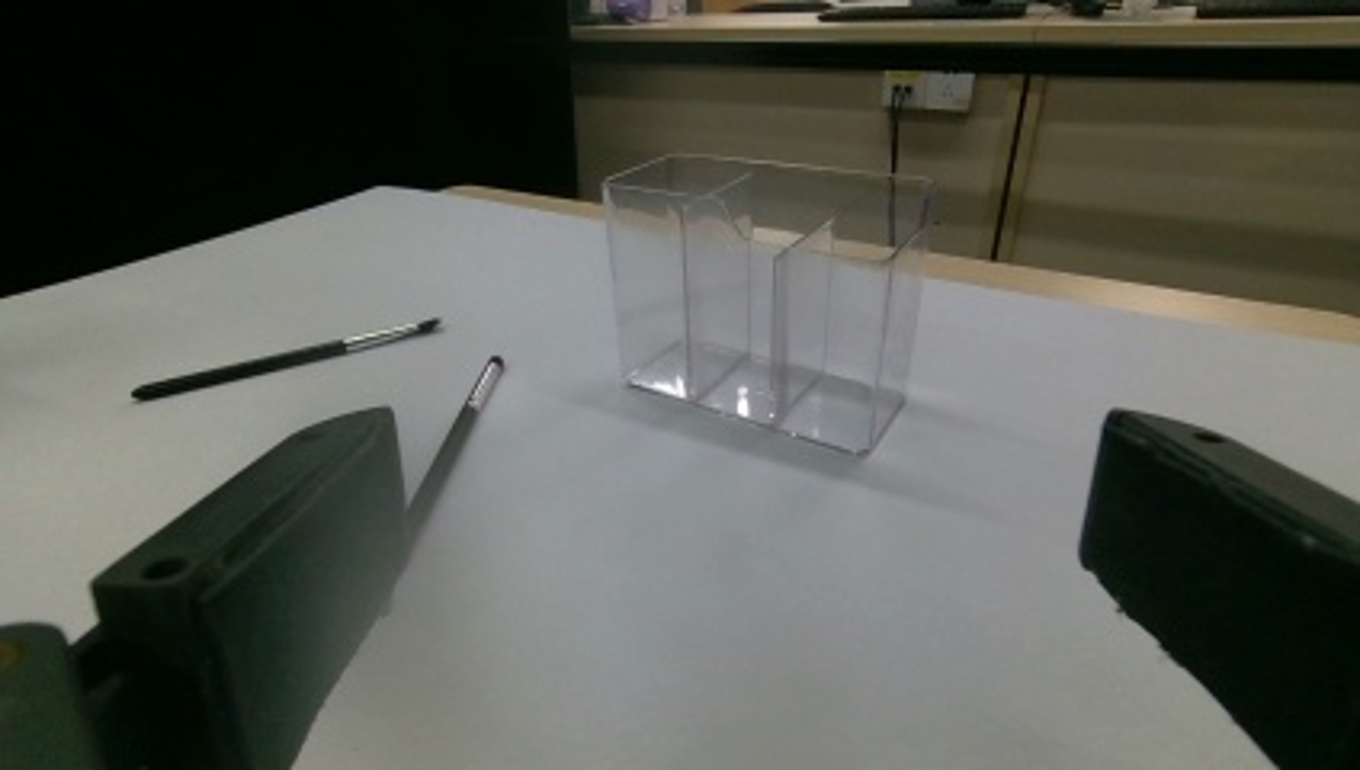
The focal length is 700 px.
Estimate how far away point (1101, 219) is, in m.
1.330
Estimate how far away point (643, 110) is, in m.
1.705
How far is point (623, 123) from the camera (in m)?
1.751
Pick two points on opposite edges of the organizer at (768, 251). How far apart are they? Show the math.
Physical size ≈ 11.5 cm
Edges: (744, 419), (770, 164)
Apparent size = √((770 − 744)² + (419 − 164)²) = 256 px
